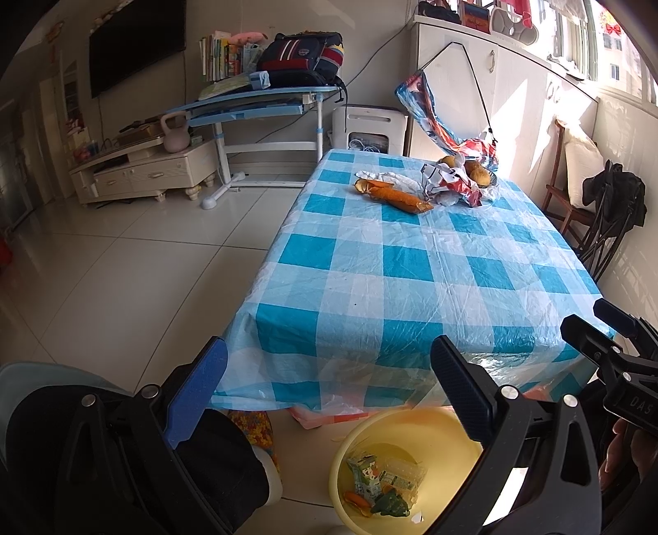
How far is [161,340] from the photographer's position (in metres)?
0.657

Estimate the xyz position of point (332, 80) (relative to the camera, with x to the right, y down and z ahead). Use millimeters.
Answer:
(19, -776, 849)

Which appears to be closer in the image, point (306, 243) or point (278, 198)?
point (306, 243)

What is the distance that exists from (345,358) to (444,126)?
45.91 inches

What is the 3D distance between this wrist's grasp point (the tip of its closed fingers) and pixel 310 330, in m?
0.082

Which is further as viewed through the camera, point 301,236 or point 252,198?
point 252,198

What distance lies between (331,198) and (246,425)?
1.527ft

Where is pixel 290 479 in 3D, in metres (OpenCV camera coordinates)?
(-0.078, 0.451, 0.394)

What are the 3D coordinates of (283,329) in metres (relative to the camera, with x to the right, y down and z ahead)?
(-0.038, 0.054, 0.212)

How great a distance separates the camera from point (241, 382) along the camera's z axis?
0.248m

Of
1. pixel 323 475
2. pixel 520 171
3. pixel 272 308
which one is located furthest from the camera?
pixel 520 171

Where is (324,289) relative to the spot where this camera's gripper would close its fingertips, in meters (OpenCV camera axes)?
(-0.003, -0.014, 0.106)

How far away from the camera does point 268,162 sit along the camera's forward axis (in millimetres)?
1500

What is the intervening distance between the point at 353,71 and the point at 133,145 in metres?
1.398

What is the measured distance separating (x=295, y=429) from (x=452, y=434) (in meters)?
0.346

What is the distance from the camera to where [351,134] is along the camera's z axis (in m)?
1.123

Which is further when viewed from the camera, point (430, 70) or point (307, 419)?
point (430, 70)

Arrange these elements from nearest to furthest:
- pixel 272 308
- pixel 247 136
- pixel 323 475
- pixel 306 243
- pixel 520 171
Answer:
1. pixel 272 308
2. pixel 306 243
3. pixel 323 475
4. pixel 520 171
5. pixel 247 136

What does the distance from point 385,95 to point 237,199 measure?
100.8 cm

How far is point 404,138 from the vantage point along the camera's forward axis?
3.651 feet

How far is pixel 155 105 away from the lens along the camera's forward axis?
123.5 cm

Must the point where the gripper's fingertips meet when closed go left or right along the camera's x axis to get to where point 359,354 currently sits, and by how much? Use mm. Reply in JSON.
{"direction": "right", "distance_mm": 28}

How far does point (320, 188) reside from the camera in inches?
15.93

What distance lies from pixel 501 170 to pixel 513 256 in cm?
113.8

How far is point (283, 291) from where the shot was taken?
23.4cm

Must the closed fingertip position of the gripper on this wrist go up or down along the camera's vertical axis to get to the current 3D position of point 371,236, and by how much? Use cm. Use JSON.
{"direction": "up", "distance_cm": 7.3}

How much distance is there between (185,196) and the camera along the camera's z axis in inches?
54.62
